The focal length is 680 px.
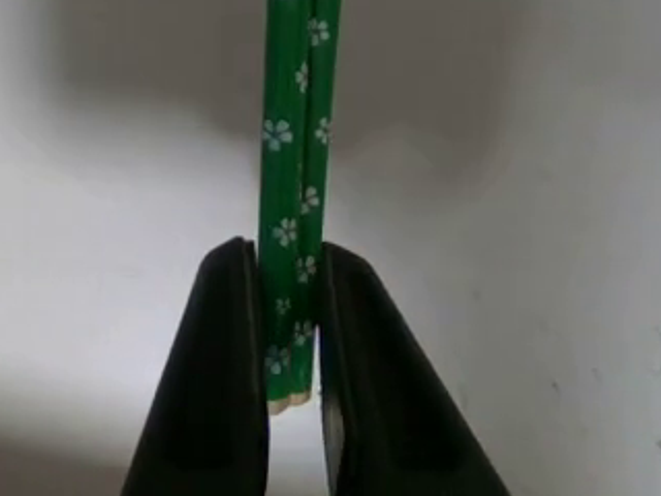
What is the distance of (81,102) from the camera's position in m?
0.15

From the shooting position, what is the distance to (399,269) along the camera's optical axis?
6.48 inches

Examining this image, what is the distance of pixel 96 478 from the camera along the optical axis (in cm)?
18.9

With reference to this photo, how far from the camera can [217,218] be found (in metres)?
0.16

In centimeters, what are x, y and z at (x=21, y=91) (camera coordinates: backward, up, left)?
(-14.6, 3.6, 7.0)

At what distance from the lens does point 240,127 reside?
0.15 m

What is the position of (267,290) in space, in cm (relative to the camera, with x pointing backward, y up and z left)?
(-12.1, -0.8, 1.2)

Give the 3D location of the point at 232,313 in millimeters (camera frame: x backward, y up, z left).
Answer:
(-111, -11, 17)

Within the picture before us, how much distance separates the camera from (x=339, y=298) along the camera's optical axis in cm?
11.3

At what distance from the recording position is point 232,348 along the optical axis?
0.335 ft

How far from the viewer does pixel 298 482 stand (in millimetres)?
176

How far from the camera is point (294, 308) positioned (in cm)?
12.2
